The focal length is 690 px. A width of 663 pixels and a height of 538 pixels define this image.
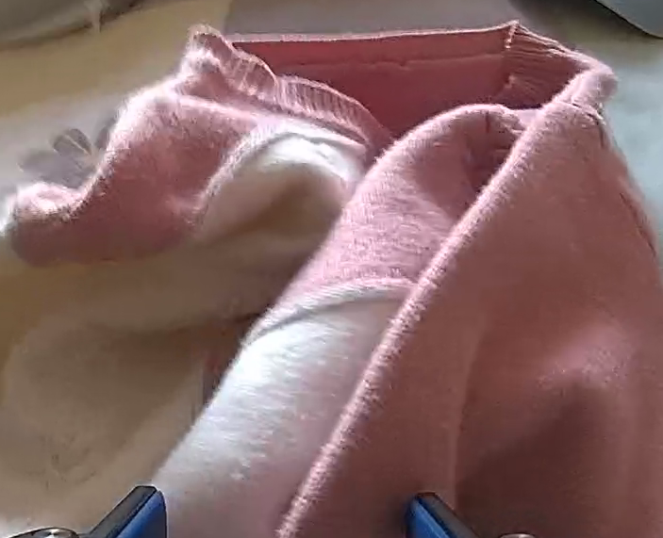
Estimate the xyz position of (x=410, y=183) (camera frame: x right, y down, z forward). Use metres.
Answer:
(0.023, -0.025, 0.206)

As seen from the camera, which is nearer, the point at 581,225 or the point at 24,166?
the point at 581,225

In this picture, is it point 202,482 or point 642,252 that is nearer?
point 202,482

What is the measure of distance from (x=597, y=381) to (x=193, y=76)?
156mm

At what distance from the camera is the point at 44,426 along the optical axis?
19.2cm

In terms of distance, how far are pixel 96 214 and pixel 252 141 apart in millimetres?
53

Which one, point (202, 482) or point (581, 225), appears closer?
point (202, 482)

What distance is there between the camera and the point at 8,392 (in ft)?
0.64

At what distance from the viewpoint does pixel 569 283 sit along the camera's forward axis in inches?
7.06

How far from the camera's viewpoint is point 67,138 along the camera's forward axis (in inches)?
16.95

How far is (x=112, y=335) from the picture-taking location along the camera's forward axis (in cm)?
20.2

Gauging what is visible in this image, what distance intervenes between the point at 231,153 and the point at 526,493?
13.3 centimetres

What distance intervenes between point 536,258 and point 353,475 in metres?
0.07

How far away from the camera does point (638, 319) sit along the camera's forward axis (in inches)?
7.43

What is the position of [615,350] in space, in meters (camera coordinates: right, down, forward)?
(0.078, 0.021, 0.180)

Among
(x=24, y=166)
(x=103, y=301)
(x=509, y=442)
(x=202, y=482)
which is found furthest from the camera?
(x=24, y=166)

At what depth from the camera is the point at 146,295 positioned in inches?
8.04

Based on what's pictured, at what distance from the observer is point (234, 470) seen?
0.15m

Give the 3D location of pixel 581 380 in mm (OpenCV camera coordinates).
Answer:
(68, 29, 180)

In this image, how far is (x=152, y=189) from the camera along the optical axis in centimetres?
20.6

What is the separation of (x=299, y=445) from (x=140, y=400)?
0.225 feet

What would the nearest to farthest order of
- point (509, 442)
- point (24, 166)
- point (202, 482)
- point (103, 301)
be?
1. point (202, 482)
2. point (509, 442)
3. point (103, 301)
4. point (24, 166)

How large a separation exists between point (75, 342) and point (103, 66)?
347 millimetres
